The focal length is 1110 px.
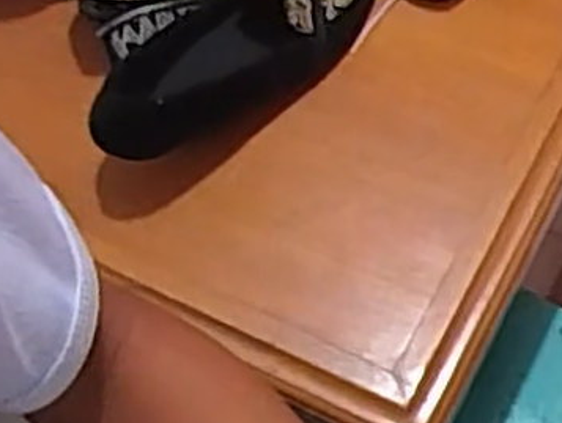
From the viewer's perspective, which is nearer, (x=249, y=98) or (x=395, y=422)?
(x=395, y=422)

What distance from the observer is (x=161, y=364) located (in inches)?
17.66

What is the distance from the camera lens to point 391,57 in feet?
2.665

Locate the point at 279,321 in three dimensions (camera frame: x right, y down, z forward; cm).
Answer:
(0.0, 6.9, 70.9)

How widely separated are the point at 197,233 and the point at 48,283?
0.338 metres

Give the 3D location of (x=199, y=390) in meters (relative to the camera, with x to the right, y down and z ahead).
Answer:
(-0.031, 0.070, 0.450)

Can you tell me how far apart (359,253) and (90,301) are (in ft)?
1.010

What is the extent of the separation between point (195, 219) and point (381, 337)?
0.512 ft

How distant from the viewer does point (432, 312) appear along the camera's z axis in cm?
69.6

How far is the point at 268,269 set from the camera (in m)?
0.729

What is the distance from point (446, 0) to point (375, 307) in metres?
0.260

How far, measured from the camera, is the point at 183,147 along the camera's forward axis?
29.00 inches

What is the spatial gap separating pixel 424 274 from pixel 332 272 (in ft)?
0.192

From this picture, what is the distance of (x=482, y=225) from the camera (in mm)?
725

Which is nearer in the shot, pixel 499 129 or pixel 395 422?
pixel 395 422

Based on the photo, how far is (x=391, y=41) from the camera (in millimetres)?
820

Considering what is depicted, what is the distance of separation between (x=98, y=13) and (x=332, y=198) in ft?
0.710

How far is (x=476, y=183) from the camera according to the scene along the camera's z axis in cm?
74.1

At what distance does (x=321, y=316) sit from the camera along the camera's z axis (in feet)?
2.305

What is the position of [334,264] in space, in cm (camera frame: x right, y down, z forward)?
(3.5, 3.4, 71.9)

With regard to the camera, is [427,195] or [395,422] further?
[427,195]
